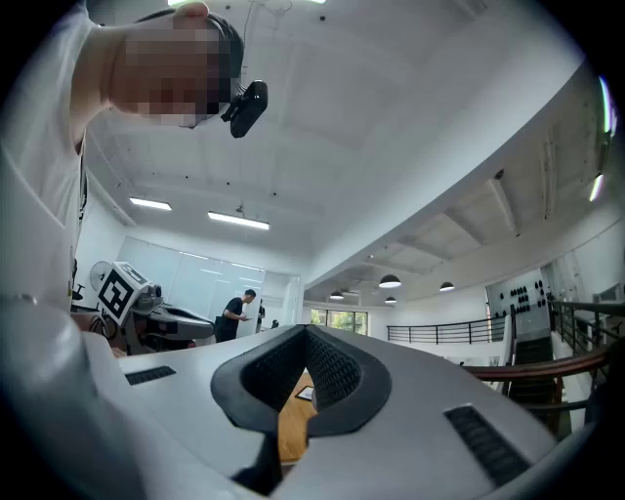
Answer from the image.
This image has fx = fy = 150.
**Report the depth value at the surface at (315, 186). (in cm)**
It's 285.8 centimetres away.

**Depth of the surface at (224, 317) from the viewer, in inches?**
105.5 inches or so.

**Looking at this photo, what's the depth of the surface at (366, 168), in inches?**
The camera is 80.1 inches from the surface at (366, 168).

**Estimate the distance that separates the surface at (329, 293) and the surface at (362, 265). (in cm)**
Estimated: 215.2 centimetres.

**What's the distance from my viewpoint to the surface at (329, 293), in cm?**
Estimated at 678.0 centimetres.

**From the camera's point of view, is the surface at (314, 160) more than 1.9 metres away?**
yes

